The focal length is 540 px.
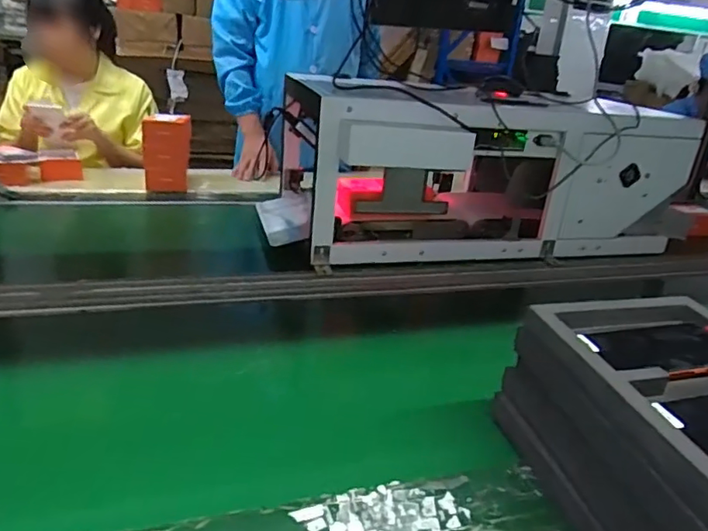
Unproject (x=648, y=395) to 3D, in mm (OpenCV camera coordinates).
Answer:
(268, 118, 486)

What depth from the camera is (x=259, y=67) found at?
65.18 inches

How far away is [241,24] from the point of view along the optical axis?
162.0cm

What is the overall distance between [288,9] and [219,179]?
21.37 inches

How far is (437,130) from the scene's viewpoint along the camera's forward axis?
936 millimetres

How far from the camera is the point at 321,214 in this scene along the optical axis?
1.002m

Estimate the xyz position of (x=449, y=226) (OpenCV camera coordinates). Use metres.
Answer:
(0.204, -0.083, 1.145)

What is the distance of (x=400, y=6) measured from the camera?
1.331m

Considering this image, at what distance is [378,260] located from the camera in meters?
1.060

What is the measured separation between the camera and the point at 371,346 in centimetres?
108.7

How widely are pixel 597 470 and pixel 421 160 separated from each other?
0.598 m

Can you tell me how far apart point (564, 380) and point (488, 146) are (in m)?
0.680

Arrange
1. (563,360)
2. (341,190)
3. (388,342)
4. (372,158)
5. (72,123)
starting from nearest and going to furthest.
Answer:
(563,360) → (372,158) → (388,342) → (341,190) → (72,123)

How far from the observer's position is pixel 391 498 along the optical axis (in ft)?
1.751

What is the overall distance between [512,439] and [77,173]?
1.273 metres

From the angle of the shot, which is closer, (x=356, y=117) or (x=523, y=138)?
(x=356, y=117)

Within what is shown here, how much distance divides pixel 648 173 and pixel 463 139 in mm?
550

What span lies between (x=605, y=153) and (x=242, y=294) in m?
0.774

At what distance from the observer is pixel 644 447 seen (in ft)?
1.431

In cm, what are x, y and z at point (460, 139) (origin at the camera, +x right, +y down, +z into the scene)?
(18.8, -22.2, 94.6)

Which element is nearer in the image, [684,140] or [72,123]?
[684,140]

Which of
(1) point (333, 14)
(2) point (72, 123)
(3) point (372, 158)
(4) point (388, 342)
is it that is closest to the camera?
(3) point (372, 158)

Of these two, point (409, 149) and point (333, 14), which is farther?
point (333, 14)
